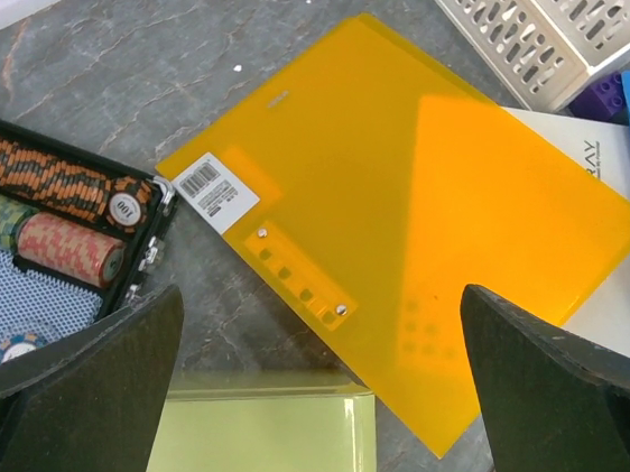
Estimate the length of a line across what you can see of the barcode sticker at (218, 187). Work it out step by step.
Physical span ≈ 4.1 cm
Edge pixels: (196, 209), (232, 174)
Span in the image = √((232 − 196)² + (209 − 174)²) = 50 px
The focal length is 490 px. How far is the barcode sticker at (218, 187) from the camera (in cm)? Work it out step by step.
Distance = focal length × physical span / span in the image = 490 × 4.1 / 50 = 40.2 cm
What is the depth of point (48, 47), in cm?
44.3
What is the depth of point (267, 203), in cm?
38.8
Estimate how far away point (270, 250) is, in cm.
36.9
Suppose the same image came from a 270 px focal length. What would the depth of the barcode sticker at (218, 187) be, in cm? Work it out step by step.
Distance = focal length × physical span / span in the image = 270 × 4.1 / 50 = 22.1 cm
